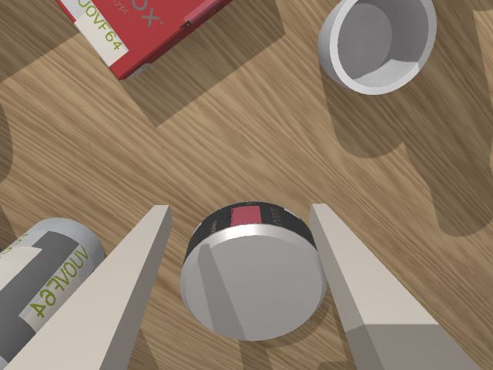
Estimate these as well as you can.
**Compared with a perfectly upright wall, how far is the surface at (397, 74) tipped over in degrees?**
1 deg

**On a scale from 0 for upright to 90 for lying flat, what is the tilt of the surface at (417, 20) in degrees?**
1 deg

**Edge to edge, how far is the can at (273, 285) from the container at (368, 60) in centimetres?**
7 cm

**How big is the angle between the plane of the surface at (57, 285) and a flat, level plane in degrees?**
90 deg

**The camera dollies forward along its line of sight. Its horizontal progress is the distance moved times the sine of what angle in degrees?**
24 deg

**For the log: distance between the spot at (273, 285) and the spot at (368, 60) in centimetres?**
13 cm

